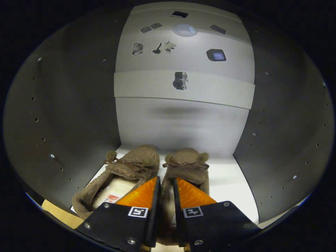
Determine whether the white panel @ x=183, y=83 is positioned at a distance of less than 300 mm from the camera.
Yes
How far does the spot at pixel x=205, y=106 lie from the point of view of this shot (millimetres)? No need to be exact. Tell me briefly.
Estimated at 262 mm.
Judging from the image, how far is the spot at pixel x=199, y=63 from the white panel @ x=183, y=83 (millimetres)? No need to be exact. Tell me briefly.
Straight line: 72 mm.
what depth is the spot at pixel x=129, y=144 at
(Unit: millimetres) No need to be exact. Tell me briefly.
339 mm.
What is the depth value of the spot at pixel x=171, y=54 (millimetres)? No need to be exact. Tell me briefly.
Somewhere near 223 mm.
